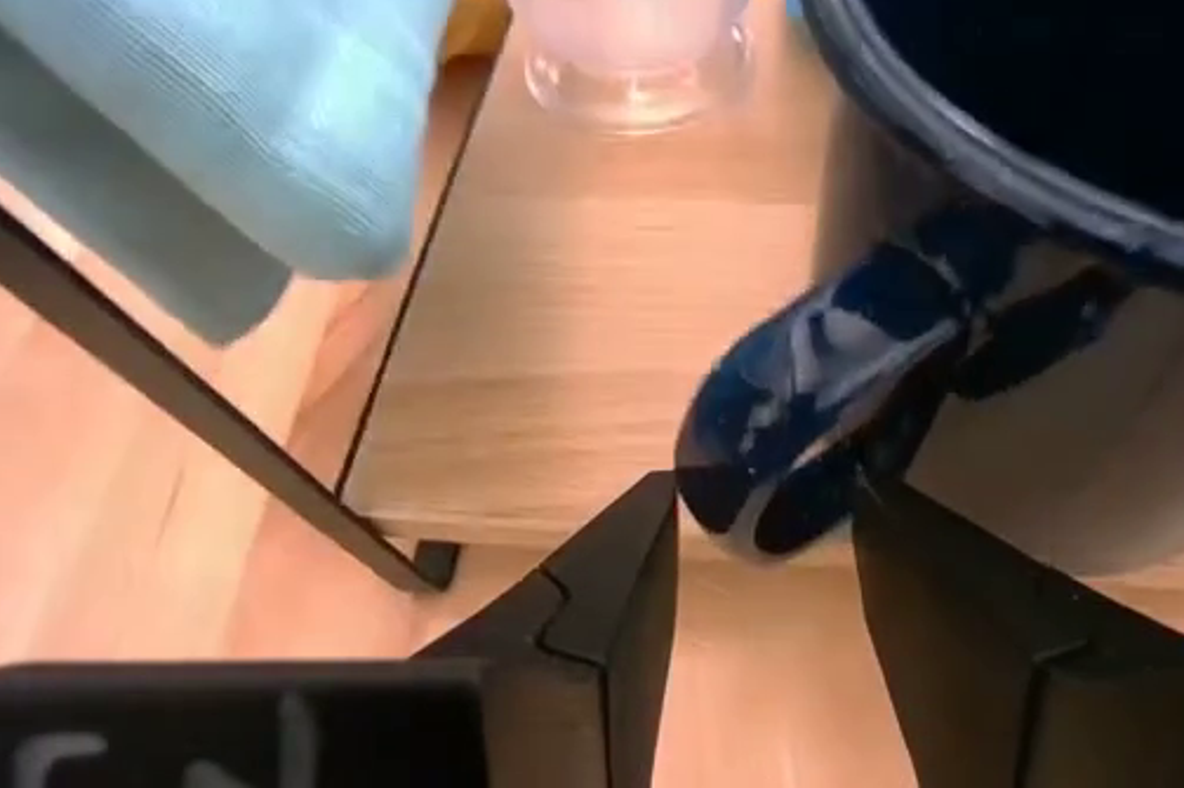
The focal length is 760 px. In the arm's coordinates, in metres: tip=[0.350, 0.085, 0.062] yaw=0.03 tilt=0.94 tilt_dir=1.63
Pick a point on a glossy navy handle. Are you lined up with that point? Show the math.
Glossy navy handle: pixel (810, 401)
Going straight down, the gripper lands at: (778, 499)
Error right in the picture ≈ 0.003 m
Error up in the picture ≈ 0.004 m
Picture right, in the arm's axes = (cos(yaw), sin(yaw)) = (cos(0.03), sin(0.03)) = (1.000, 0.030)
Picture up, in the arm's axes = (-sin(yaw), cos(yaw)) = (-0.030, 1.000)
Move = error right · picture right + error up · picture up = 0.003 · (1.000, 0.030) + 0.004 · (-0.030, 1.000) = (0.003, 0.004) m
Target = tip + move = (0.350, 0.085) + (0.003, 0.004) = (0.353, 0.089) m
Distance to move = √(0.003² + 0.004²) = 0.005 m
Lined up (within 0.02 m)? 0.005 < 0.02, so yes
